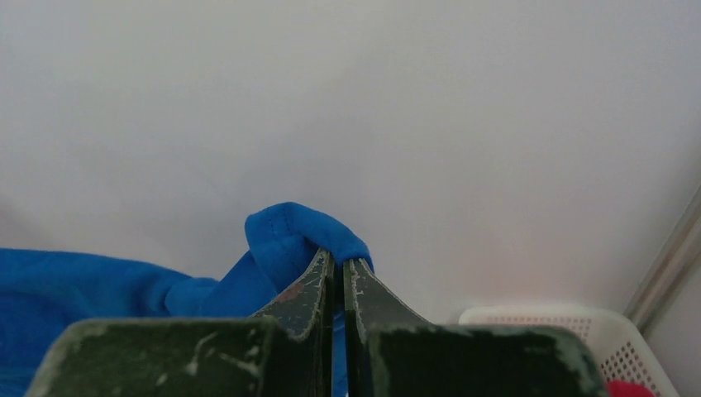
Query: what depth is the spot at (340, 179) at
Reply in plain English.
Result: The distance from the camera to the spot at (340, 179) is 18.5 inches.
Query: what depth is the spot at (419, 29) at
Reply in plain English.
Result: The distance from the camera to the spot at (419, 29) is 13.9 inches.
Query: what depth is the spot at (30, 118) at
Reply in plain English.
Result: The distance from the camera to the spot at (30, 118) is 18.1 inches.
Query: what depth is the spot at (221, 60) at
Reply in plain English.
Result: The distance from the camera to the spot at (221, 60) is 15.4 inches.
